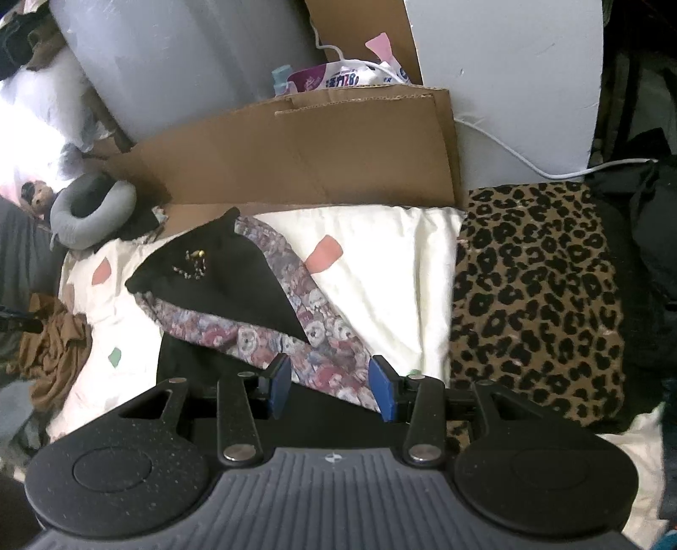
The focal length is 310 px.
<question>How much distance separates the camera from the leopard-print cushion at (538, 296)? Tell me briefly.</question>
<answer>About 10.0 inches.</answer>
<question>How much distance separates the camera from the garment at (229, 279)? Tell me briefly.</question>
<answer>About 19.1 inches.</answer>
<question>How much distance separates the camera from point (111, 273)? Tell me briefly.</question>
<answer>About 23.8 inches.</answer>
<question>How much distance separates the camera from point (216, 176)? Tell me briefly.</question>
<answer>About 24.3 inches.</answer>
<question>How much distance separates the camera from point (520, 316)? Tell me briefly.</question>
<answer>About 10.0 inches.</answer>
